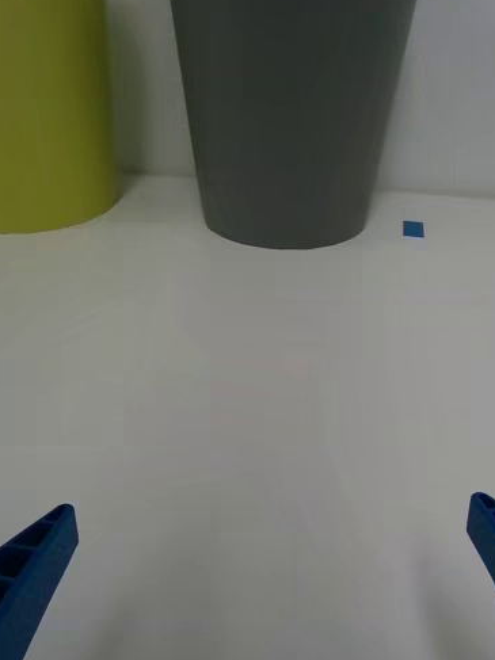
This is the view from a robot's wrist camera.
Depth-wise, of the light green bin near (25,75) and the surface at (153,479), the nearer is the surface at (153,479).
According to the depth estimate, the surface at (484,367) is 31.7 centimetres from the camera.
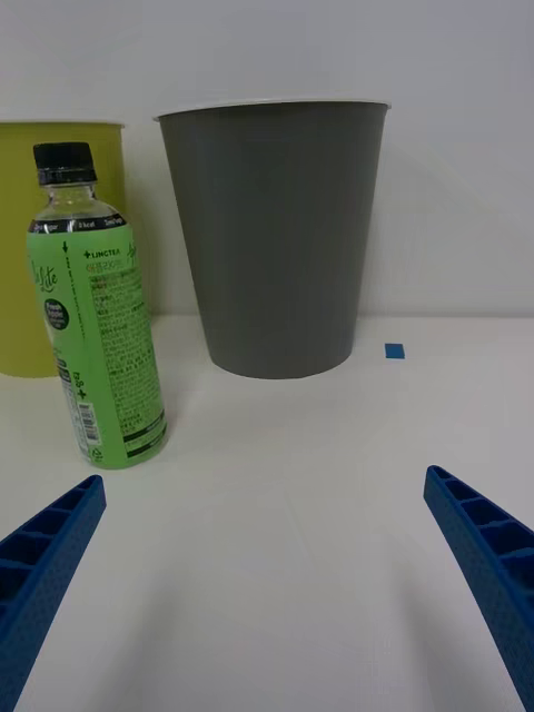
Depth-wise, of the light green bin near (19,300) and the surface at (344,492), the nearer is the surface at (344,492).
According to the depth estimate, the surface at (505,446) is 30.9 centimetres from the camera.
